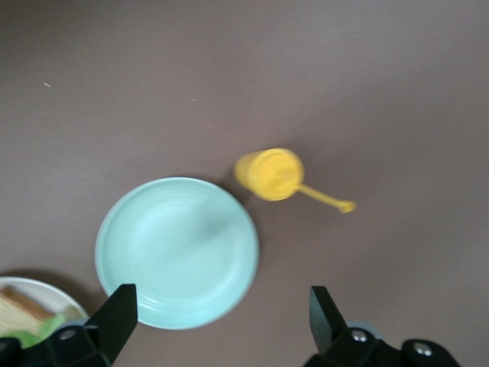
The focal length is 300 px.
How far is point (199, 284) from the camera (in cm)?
40.4
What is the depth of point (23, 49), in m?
0.351
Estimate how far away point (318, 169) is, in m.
0.423
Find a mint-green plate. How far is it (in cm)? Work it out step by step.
Position in the image: (179, 238)
Edge pixels: (119, 201), (237, 302)
Span in pixels = √((237 - 119)² + (302 - 201)²) = 155 px
Actual span ≈ 20.2 cm
Distance from the camera = focal length · actual span / span in pixels = 300 · 20.2 / 155 = 39.1 cm
